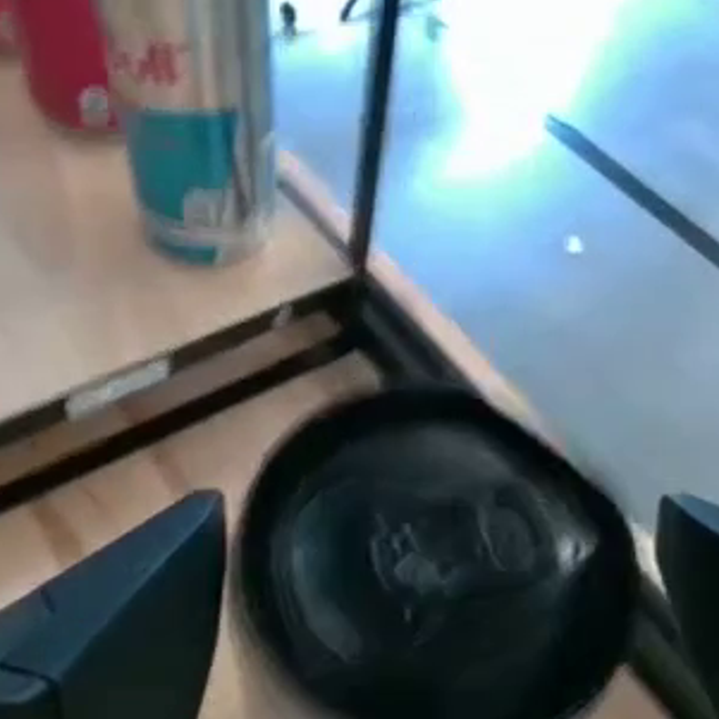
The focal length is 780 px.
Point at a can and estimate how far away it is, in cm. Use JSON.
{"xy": [180, 5], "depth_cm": 21.2}
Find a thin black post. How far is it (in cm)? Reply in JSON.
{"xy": [383, 46], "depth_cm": 22.4}
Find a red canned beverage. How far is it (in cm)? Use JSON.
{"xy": [65, 51], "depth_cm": 29.2}
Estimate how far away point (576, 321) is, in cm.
158.6
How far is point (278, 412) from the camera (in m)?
0.304
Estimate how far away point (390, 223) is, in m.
1.719
